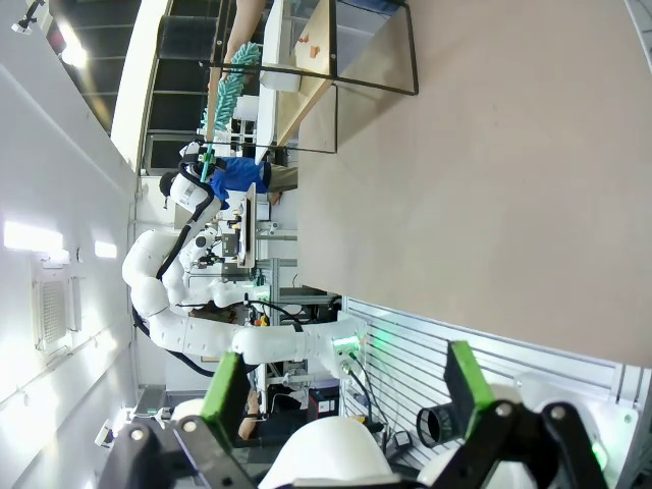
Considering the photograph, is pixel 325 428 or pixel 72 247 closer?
pixel 325 428

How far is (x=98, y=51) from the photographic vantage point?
4.475 meters

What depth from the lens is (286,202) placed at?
4.681 metres

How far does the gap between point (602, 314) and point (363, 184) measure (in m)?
0.593

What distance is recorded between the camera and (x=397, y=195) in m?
0.655

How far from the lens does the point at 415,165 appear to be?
23.58 inches

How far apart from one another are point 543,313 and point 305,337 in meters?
0.823

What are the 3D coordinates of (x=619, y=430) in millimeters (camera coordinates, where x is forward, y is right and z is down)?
(312, 366, 223)

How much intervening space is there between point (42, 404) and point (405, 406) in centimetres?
274.2

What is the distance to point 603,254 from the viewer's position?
0.275 meters

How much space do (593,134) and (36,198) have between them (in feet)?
10.373

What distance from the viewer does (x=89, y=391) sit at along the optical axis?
3.166 metres

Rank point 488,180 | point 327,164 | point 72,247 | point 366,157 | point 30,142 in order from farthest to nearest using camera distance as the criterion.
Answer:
1. point 72,247
2. point 30,142
3. point 327,164
4. point 366,157
5. point 488,180

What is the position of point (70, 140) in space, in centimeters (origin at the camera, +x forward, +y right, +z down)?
(269.4, -235.4, -102.8)

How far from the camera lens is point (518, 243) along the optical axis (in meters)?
0.387

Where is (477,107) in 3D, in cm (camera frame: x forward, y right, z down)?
(44.1, 20.3, -19.4)

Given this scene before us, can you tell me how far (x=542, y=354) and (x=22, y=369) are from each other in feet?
9.578

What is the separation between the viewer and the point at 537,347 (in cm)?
46.1

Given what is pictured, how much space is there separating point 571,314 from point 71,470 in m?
3.799

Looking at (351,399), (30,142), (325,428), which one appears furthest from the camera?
(30,142)

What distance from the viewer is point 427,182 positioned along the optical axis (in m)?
0.566

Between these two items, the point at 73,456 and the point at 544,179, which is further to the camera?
the point at 73,456

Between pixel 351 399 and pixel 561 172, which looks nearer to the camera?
pixel 561 172
